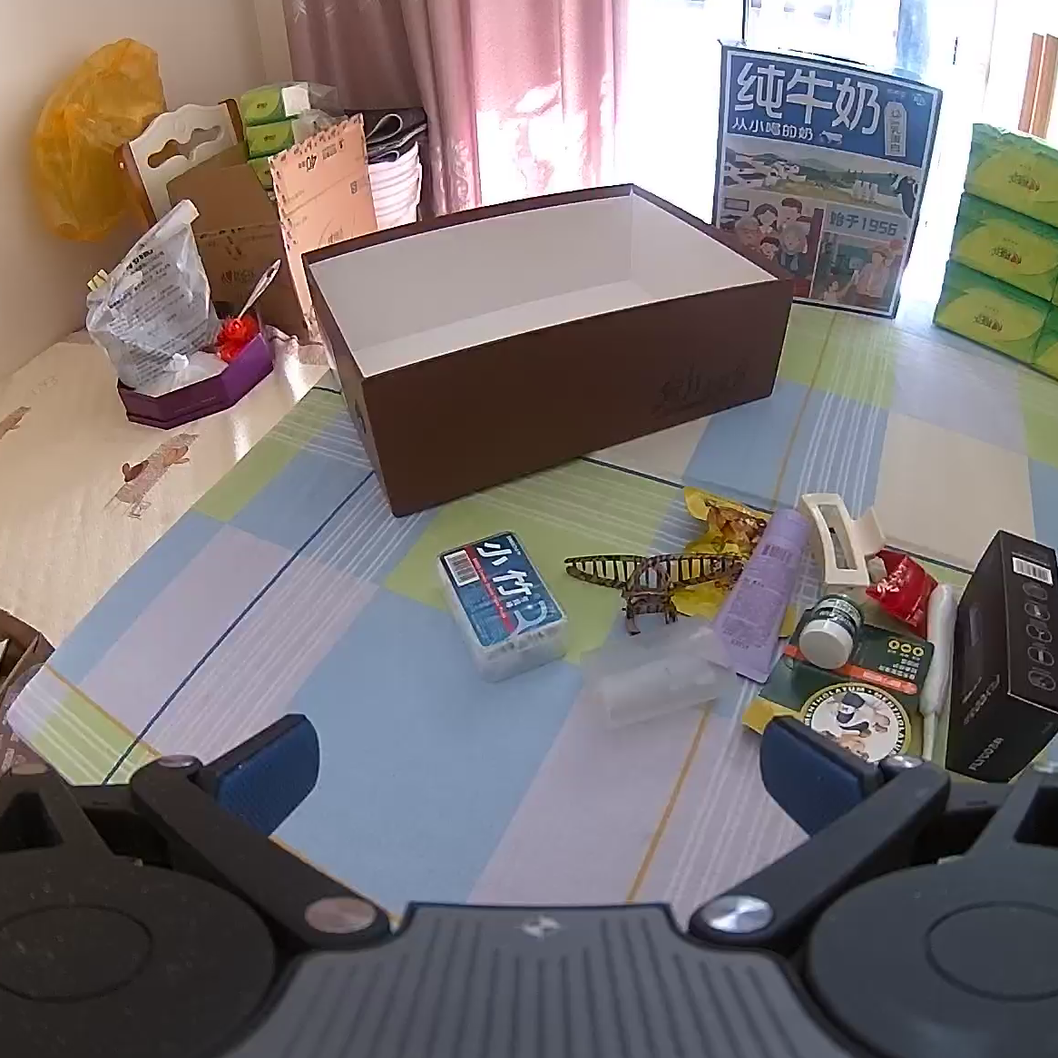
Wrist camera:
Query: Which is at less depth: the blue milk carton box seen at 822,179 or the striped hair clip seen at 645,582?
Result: striped hair clip
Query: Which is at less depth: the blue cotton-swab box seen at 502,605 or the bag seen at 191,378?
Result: blue cotton-swab box
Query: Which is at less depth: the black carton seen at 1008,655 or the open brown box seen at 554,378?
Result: black carton
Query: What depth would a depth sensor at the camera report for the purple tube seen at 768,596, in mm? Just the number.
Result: 387
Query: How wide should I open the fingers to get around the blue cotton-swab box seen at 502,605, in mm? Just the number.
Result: 53
